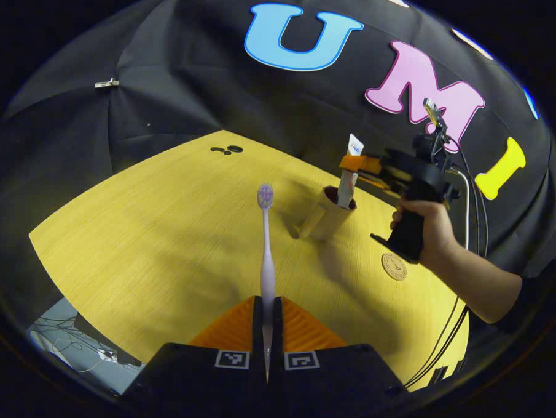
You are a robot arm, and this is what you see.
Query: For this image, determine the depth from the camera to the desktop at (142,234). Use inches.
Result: 10.2 inches
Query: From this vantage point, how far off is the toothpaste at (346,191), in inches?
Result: 13.8 inches
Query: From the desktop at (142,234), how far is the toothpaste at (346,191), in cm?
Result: 35.0 centimeters
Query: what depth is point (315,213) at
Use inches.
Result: 12.9 inches
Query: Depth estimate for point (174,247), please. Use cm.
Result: 26.6 centimeters
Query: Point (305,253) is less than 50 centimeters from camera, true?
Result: yes
